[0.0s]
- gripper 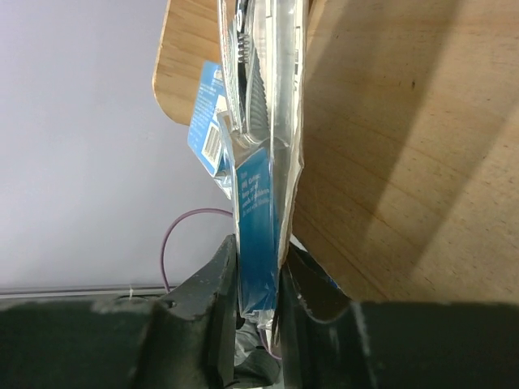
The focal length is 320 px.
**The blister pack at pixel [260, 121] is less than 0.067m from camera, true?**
Nope

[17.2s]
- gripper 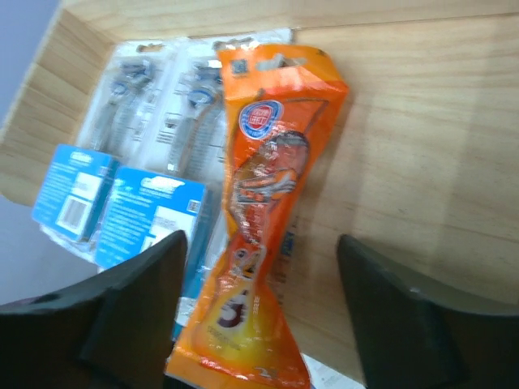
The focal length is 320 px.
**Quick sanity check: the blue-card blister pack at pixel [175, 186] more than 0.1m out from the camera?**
Yep

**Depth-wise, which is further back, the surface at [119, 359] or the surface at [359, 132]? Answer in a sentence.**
Out of the surface at [119, 359] and the surface at [359, 132], the one further from the camera is the surface at [359, 132].

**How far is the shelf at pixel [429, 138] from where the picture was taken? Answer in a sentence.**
The estimated depth of the shelf at pixel [429, 138] from the camera is 0.150m.

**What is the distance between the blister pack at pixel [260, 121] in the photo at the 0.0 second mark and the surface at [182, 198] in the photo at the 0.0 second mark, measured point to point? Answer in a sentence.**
A straight line from the blister pack at pixel [260, 121] in the photo at the 0.0 second mark to the surface at [182, 198] in the photo at the 0.0 second mark would be 0.729m long.

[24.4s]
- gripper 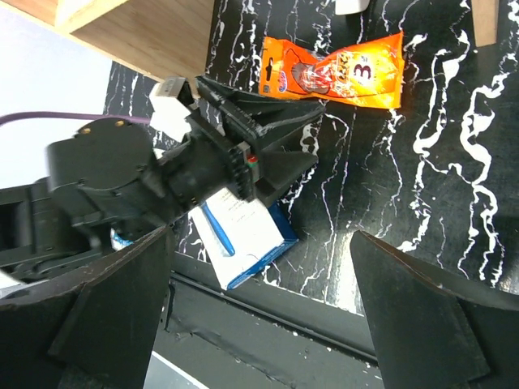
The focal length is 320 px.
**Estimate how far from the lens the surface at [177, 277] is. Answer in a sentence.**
The image puts the surface at [177, 277] at a depth of 0.503m.

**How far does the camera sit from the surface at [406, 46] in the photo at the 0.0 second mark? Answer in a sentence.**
The camera's distance to the surface at [406, 46] in the photo at the 0.0 second mark comes out to 0.116m.

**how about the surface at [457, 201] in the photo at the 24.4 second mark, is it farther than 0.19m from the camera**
Yep

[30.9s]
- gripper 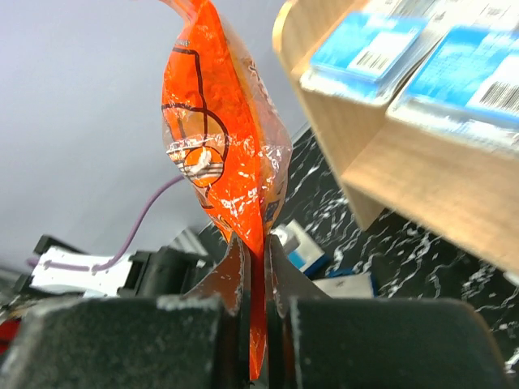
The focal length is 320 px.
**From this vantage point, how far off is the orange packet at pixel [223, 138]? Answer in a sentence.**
Along the camera's viewing axis, the orange packet at pixel [223, 138] is 0.122m out.

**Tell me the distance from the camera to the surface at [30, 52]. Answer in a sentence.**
Measured from the camera, the surface at [30, 52] is 0.509m away.

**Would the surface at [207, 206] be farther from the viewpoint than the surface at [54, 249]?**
Nope

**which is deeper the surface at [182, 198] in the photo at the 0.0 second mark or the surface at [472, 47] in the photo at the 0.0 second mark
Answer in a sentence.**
From the camera's viewpoint, the farther of the surface at [182, 198] in the photo at the 0.0 second mark and the surface at [472, 47] in the photo at the 0.0 second mark is the surface at [182, 198] in the photo at the 0.0 second mark.

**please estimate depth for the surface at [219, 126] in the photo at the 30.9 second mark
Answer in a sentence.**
Seen from the camera, the surface at [219, 126] in the photo at the 30.9 second mark lies at a depth of 0.121m.

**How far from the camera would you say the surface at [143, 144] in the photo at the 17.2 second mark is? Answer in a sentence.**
From the look of it, the surface at [143, 144] in the photo at the 17.2 second mark is 0.246m from the camera.

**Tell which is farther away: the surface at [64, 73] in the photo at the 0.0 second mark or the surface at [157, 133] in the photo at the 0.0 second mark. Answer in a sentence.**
Of the two, the surface at [64, 73] in the photo at the 0.0 second mark and the surface at [157, 133] in the photo at the 0.0 second mark, the farther is the surface at [157, 133] in the photo at the 0.0 second mark.

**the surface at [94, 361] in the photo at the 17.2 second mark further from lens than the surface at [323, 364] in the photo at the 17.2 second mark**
Nope

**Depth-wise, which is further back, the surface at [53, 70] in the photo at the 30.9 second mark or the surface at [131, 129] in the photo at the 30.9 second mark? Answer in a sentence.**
Between the surface at [53, 70] in the photo at the 30.9 second mark and the surface at [131, 129] in the photo at the 30.9 second mark, the greater distance from the camera belongs to the surface at [131, 129] in the photo at the 30.9 second mark.

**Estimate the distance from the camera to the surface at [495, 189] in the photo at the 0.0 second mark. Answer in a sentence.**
The estimated depth of the surface at [495, 189] in the photo at the 0.0 second mark from the camera is 0.087m.

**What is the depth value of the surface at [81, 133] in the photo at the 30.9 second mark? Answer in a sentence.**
From where the picture was taken, the surface at [81, 133] in the photo at the 30.9 second mark is about 0.614m away.

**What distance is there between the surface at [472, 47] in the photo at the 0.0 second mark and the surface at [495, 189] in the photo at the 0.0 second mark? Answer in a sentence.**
As the crow flies, the surface at [472, 47] in the photo at the 0.0 second mark to the surface at [495, 189] in the photo at the 0.0 second mark is 0.044m.

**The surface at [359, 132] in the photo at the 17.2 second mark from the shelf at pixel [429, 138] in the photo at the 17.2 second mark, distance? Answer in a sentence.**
Taking depth into account, the surface at [359, 132] in the photo at the 17.2 second mark and the shelf at pixel [429, 138] in the photo at the 17.2 second mark are 0.035m apart.

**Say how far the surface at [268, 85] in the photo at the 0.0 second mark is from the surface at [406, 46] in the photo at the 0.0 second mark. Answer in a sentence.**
Measured point to point, the surface at [268, 85] in the photo at the 0.0 second mark and the surface at [406, 46] in the photo at the 0.0 second mark are 0.057m apart.

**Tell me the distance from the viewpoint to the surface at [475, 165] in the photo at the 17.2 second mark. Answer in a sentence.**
Measured from the camera, the surface at [475, 165] in the photo at the 17.2 second mark is 0.138m away.

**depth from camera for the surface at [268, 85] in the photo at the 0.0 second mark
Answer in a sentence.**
Along the camera's viewing axis, the surface at [268, 85] in the photo at the 0.0 second mark is 0.099m out.

